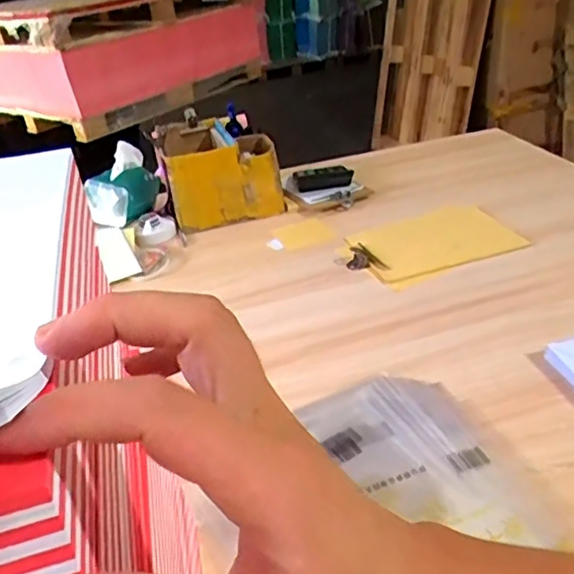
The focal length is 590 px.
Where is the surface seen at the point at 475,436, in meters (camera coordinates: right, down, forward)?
(0.203, 0.160, 0.634)

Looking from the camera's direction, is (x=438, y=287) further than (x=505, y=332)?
Yes

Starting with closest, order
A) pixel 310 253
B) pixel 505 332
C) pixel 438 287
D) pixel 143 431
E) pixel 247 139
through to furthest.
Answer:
pixel 143 431 < pixel 505 332 < pixel 438 287 < pixel 310 253 < pixel 247 139

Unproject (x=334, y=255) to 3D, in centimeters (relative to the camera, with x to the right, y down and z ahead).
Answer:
(8.0, -5.4, 99.0)

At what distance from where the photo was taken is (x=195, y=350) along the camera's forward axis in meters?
0.17

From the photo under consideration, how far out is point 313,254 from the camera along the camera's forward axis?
103.0cm

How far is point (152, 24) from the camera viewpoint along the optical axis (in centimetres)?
267.4

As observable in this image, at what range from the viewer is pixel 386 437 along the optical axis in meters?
0.64

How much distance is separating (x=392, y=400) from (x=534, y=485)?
0.17 m

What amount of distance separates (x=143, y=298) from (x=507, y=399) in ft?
1.95

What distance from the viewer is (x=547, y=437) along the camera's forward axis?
62.2 cm

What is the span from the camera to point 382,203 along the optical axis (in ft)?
3.70

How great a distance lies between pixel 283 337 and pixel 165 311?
0.69m

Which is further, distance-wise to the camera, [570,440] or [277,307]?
[277,307]

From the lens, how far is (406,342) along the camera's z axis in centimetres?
77.8

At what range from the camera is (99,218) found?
44.37 inches

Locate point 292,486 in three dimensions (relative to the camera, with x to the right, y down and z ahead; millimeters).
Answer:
(1, 54, 160)

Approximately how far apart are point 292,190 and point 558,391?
677mm

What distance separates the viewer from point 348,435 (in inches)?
25.51

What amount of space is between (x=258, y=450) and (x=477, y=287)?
0.75 m

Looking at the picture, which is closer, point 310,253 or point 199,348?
point 199,348

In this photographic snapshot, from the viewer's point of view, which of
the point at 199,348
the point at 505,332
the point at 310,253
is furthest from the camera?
the point at 310,253

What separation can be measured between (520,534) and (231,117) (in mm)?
966
